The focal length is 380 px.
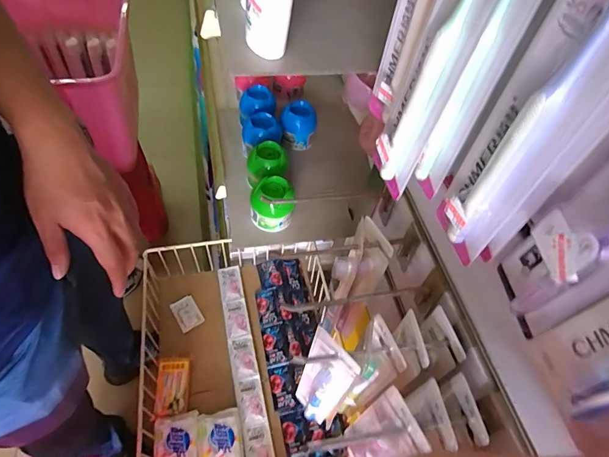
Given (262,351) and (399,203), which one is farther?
(262,351)

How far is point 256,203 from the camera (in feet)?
1.813

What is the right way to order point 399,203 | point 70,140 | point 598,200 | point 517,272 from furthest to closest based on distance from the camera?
point 399,203 > point 70,140 > point 517,272 > point 598,200

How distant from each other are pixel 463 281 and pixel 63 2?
4.413 feet

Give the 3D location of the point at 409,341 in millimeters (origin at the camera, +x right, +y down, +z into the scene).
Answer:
(88, 95, 323)

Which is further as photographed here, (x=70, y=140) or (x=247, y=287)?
(x=247, y=287)

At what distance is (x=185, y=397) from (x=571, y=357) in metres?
0.605

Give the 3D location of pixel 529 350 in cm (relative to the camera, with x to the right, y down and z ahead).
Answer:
(13.8, 7.5, 23.8)

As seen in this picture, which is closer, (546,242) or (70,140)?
(546,242)

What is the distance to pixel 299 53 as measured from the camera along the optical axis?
0.368 metres

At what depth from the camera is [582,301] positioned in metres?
0.201

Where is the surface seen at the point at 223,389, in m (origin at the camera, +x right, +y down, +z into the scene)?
(-0.146, 0.287, 0.671)

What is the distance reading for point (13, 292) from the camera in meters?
0.396

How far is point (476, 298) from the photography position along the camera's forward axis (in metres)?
0.295

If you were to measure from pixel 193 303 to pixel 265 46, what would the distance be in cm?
56.1

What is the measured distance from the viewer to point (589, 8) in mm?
166

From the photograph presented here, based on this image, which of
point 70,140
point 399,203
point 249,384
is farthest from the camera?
point 249,384

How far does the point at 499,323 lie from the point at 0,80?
0.446 metres

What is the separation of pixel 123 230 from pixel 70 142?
0.304 feet

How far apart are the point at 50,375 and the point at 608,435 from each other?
540mm

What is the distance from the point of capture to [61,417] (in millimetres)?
495

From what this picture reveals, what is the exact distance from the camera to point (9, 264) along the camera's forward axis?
392 millimetres

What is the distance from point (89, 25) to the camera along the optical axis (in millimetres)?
1111
